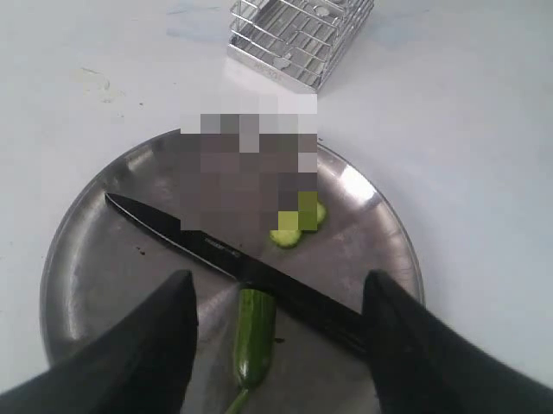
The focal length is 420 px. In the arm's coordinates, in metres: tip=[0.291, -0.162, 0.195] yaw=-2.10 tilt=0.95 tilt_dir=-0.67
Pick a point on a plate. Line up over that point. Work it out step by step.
Plate: pixel (104, 265)
Where the gripper would land: (219, 394)
Gap right in the image ≈ -0.085 m
Gap up in the image ≈ 0.079 m
Image right, in the arm's axes = (cos(yaw), sin(yaw)) = (cos(-2.10), sin(-2.10)) = (-0.505, -0.863)
Image up, in the arm's axes = (-sin(yaw), cos(yaw)) = (0.863, -0.505)
Move = gap right × image right + gap up × image up = -0.085 × (-0.505, -0.863) + 0.079 × (0.863, -0.505) = (0.111, 0.033) m
Goal = tip + move = (0.291, -0.162) + (0.111, 0.033) = (0.402, -0.129) m
Length of the move = √(0.111² + 0.033²) = 0.116 m
Lined up before moving (within 0.02 m)? 0.116 ≥ 0.02, so no
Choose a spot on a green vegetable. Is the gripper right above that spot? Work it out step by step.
Green vegetable: pixel (254, 340)
Where the gripper would land: (219, 394)
Gap right in the image ≈ 0.018 m
Gap up in the image ≈ 0.029 m
Image right, in the arm's axes = (cos(yaw), sin(yaw)) = (cos(-2.10), sin(-2.10)) = (-0.505, -0.863)
Image up, in the arm's axes = (-sin(yaw), cos(yaw)) = (0.863, -0.505)
Move = gap right × image right + gap up × image up = 0.018 × (-0.505, -0.863) + 0.029 × (0.863, -0.505) = (0.016, -0.030) m
Goal = tip + move = (0.291, -0.162) + (0.016, -0.030) = (0.307, -0.192) m
Length of the move = √(0.016² + (-0.030)²) = 0.034 m
Lined up (within 0.02 m)? 0.034 ≥ 0.02, so no
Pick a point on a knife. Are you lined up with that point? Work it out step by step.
Knife: pixel (339, 323)
Where the gripper would land: (219, 394)
Gap right in the image ≈ 0.080 m
Gap up in the image ≈ 0.047 m
Image right, in the arm's axes = (cos(yaw), sin(yaw)) = (cos(-2.10), sin(-2.10)) = (-0.505, -0.863)
Image up, in the arm's axes = (-sin(yaw), cos(yaw)) = (0.863, -0.505)
Move = gap right × image right + gap up × image up = 0.080 × (-0.505, -0.863) + 0.047 × (0.863, -0.505) = (0.000, -0.093) m
Goal = tip + move = (0.291, -0.162) + (0.000, -0.093) = (0.291, -0.255) m
Length of the move = √(0.000² + (-0.093)²) = 0.093 m
Lined up (within 0.02 m)? 0.093 ≥ 0.02, so no
